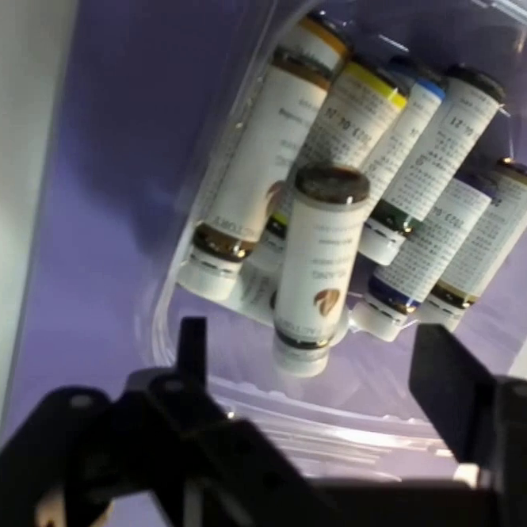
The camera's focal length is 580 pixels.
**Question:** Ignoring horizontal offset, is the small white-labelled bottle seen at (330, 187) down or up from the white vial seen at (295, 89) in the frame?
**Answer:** down

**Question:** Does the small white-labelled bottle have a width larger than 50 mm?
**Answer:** no

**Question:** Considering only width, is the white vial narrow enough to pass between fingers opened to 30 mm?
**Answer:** yes

